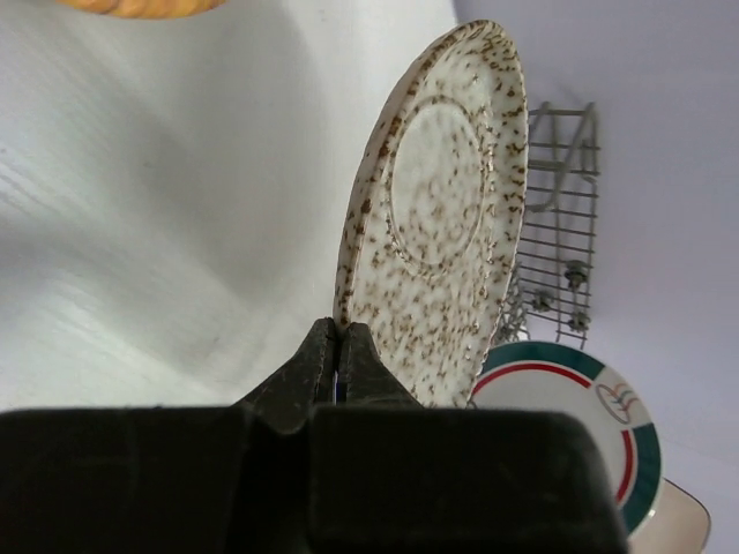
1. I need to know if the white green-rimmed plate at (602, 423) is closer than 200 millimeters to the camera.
no
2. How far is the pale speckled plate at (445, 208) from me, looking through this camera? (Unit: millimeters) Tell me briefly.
Close to 183 millimeters.
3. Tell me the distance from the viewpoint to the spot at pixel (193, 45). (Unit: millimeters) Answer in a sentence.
The spot at pixel (193, 45) sits about 173 millimeters away.
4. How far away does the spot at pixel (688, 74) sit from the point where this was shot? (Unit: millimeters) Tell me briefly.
305 millimeters, roughly.
